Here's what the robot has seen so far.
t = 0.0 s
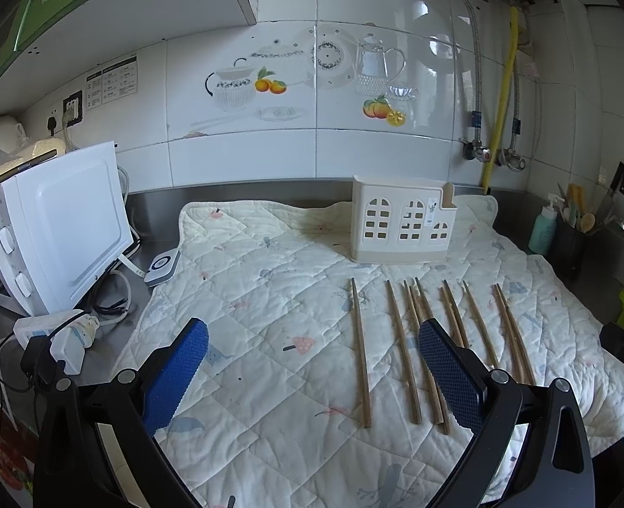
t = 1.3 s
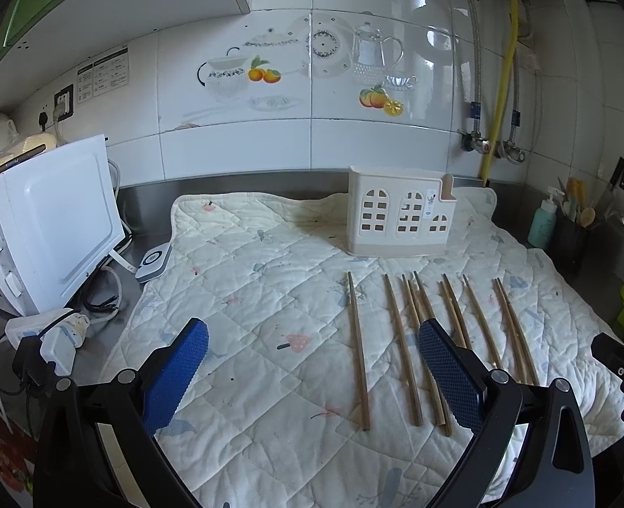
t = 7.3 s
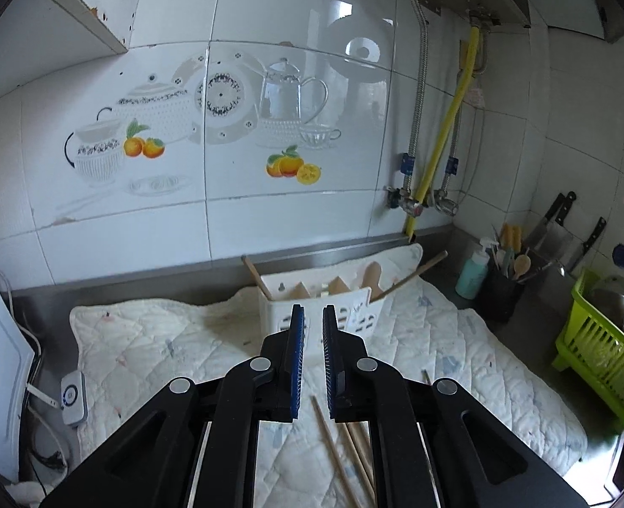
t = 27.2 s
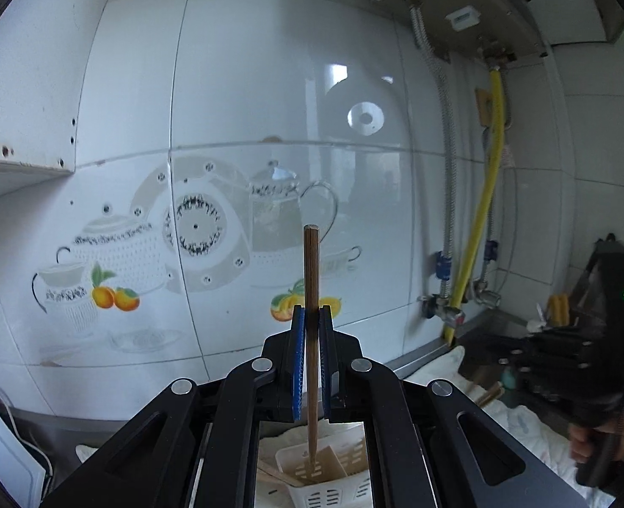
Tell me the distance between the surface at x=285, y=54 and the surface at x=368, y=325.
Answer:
400 millimeters.
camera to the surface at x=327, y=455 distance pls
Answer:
248 millimeters.
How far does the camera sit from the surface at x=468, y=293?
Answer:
458 millimeters.
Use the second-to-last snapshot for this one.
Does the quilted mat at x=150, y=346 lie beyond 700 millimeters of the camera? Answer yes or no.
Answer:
No.
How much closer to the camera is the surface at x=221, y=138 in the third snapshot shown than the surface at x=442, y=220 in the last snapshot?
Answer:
66 millimeters.
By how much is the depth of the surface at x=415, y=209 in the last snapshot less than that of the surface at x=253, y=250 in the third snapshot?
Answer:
82 millimeters.
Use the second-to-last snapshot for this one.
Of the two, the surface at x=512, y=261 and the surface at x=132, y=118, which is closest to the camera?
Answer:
The surface at x=132, y=118.
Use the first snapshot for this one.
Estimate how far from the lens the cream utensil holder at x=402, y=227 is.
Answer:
419 millimeters.
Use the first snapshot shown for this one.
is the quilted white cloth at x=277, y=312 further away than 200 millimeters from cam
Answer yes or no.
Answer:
Yes.
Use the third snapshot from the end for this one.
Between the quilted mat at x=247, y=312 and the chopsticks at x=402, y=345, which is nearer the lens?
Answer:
The chopsticks.
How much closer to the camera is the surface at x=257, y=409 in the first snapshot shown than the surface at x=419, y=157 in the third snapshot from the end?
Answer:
322 millimeters.
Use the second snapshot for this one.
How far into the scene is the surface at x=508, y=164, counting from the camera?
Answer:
544 millimeters.
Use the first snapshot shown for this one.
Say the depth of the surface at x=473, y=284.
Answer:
384 millimeters.
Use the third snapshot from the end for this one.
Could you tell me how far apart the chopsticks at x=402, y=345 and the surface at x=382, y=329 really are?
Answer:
33 millimeters.
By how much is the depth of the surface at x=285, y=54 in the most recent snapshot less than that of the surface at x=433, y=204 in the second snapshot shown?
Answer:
139 millimeters.
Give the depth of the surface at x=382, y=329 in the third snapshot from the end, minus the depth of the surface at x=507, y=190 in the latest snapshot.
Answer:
-181 millimeters.
